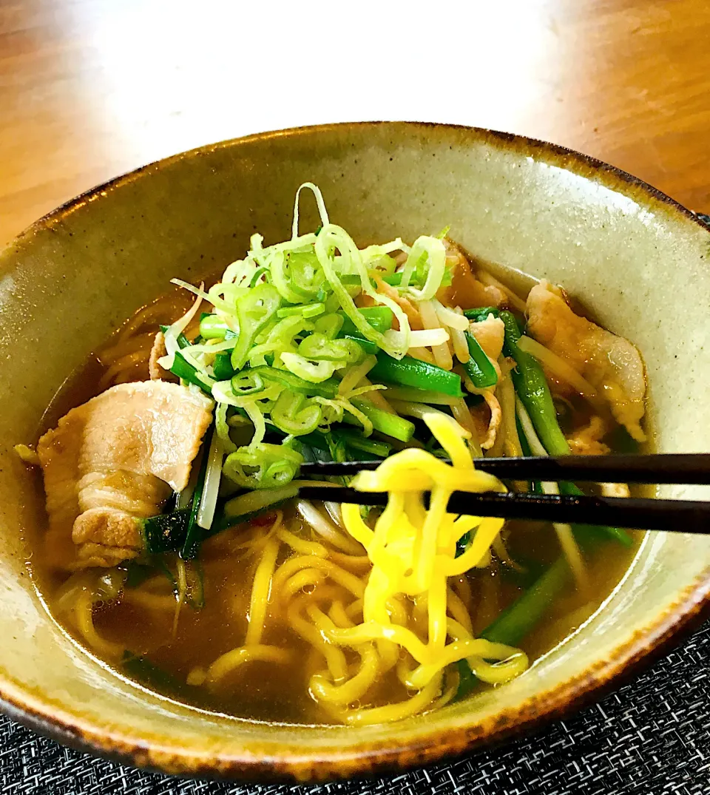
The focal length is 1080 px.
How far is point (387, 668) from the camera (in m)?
0.250
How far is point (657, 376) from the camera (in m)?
0.285
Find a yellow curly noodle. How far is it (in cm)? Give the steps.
Location: (402, 586)
Edge pixels: (362, 722), (450, 417)
Size in pixels = sqrt((450 - 362)**2 + (722 - 417)**2) = 317 px
Actual size ~ 7.0 cm
Depth = focal length * actual size / size in pixels = 1080 * 7.0 / 317 = 23.8 cm
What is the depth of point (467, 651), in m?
0.239
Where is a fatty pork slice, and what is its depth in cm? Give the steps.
Location: (117, 468)
Edge pixels: (50, 562), (177, 384)
Size in pixels = sqrt((177 - 50)**2 + (562 - 384)**2) = 219 px
Actual size ~ 5.6 cm
Depth = focal length * actual size / size in pixels = 1080 * 5.6 / 219 = 27.6 cm
